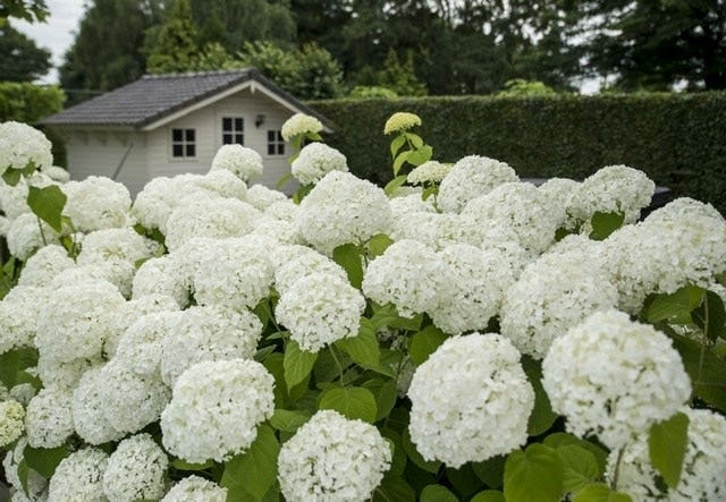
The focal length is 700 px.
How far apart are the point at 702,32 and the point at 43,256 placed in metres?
22.0

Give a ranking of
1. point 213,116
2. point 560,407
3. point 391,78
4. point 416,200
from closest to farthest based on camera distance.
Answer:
point 560,407 < point 416,200 < point 213,116 < point 391,78

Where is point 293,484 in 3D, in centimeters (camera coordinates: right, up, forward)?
(-15, -49, 145)

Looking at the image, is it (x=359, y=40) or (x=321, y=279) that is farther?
(x=359, y=40)

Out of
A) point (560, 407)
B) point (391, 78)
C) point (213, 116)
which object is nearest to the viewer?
point (560, 407)

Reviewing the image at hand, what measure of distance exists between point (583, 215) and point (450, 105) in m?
14.1

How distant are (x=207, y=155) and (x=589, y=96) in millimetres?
8885

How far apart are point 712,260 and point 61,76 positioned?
46.6m

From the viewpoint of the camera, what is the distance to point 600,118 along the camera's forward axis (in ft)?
44.3

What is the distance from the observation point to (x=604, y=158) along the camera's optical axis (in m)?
13.6

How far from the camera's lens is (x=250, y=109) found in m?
17.5

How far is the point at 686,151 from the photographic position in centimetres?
1204

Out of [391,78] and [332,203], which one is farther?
[391,78]

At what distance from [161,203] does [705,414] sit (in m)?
2.52

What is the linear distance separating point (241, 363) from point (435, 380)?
50cm

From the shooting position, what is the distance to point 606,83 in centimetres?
2383

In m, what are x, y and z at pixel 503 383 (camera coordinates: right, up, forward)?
(0.26, -0.25, 1.30)

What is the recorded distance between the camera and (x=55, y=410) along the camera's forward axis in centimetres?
214

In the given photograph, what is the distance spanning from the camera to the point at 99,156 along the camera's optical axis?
17.8 m

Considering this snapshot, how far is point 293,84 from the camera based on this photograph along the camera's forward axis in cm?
2166

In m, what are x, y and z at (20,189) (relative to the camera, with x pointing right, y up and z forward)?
(-1.82, 0.33, 3.71)

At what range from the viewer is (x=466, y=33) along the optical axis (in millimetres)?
34156

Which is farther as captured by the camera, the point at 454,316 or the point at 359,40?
the point at 359,40
